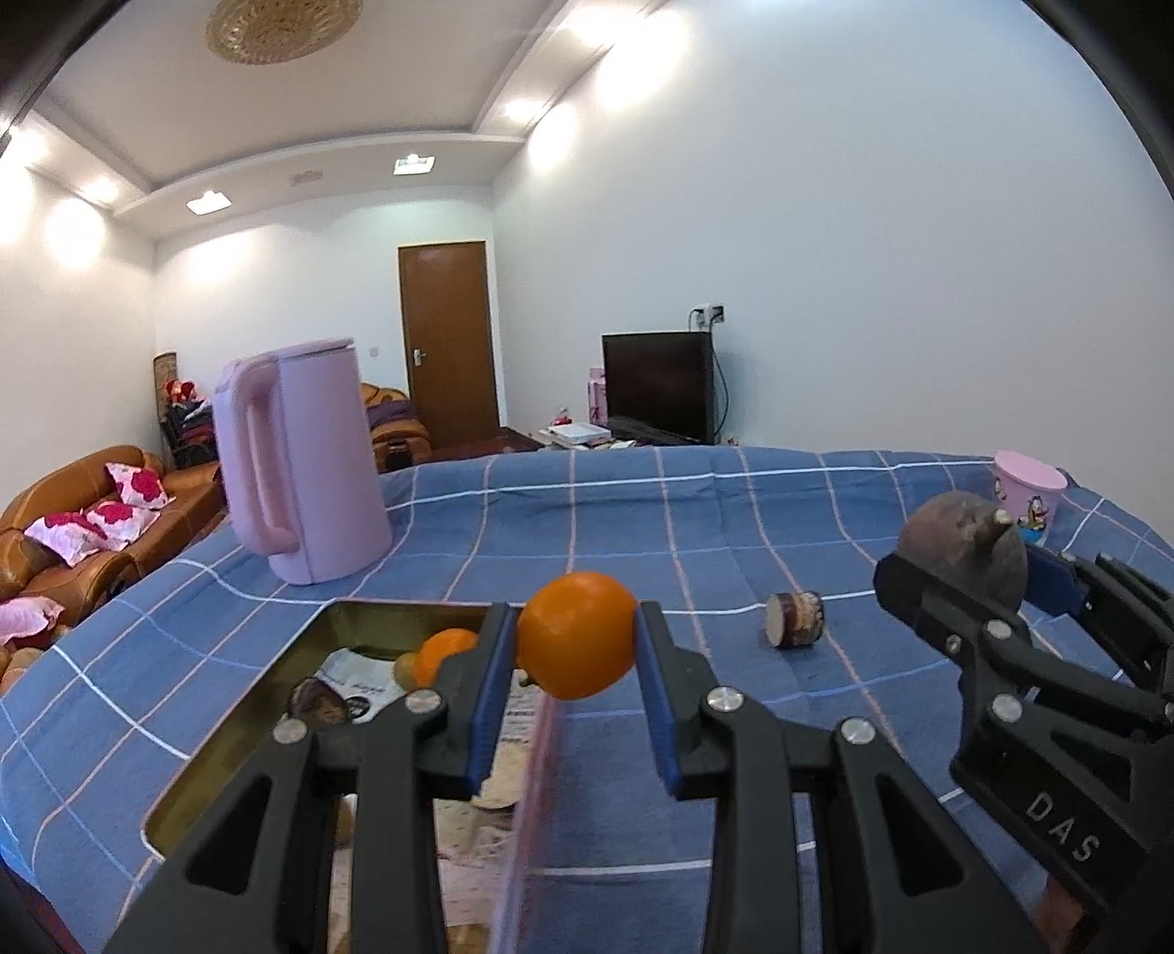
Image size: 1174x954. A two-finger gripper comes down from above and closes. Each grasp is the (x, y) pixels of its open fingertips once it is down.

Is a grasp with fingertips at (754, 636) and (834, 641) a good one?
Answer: Yes

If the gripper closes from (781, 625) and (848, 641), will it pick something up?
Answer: No

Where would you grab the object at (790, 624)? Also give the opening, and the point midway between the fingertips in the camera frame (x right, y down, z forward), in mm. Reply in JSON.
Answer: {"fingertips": [[737, 636], [832, 612]], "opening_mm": 75, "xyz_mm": [136, 78, 255]}

